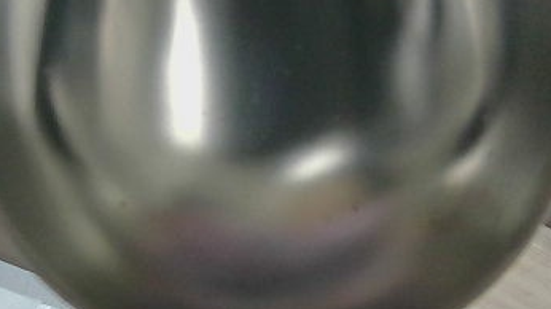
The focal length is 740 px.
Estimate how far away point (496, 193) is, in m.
0.12
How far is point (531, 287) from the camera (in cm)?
31.6
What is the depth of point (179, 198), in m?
0.11
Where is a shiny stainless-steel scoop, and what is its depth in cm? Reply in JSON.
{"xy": [268, 94], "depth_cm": 10.9}
